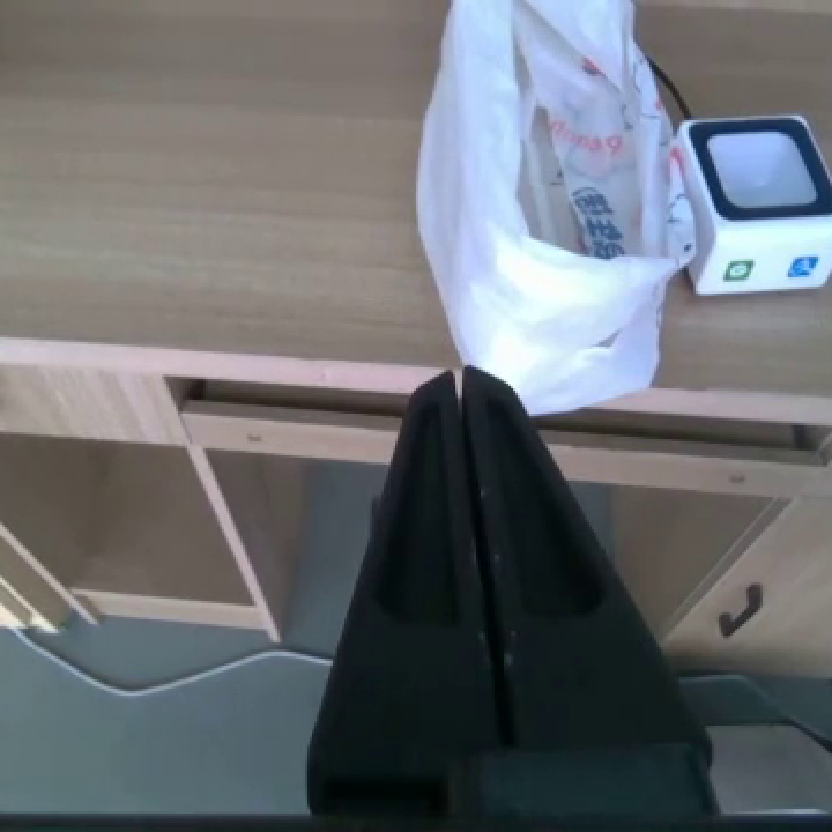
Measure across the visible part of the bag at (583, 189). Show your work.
Physical size ≈ 19.6 cm
Opposite edges: (421, 226), (680, 167)
Apparent size = sqrt((680 - 421)^2 + (226 - 167)^2) = 266 px
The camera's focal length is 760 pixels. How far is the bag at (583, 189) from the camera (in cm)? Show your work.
Depth = focal length * physical size / apparent size = 760 * 19.6 / 266 = 56.0 cm
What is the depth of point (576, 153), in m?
0.610
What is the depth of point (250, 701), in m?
1.119
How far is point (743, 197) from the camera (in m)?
0.520
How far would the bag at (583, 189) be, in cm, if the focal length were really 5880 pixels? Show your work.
Depth = focal length * physical size / apparent size = 5880 * 19.6 / 266 = 433.3 cm
